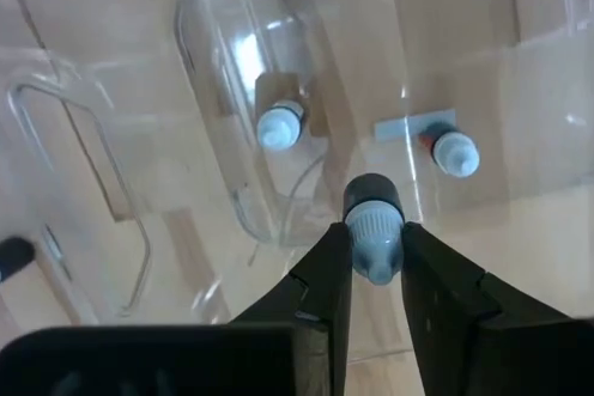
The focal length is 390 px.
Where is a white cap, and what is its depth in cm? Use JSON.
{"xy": [455, 151], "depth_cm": 16.4}
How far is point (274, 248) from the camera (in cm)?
22.6
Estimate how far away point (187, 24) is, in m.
0.19
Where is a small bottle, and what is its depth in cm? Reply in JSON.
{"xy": [279, 125], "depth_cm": 15.9}
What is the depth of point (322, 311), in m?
0.06
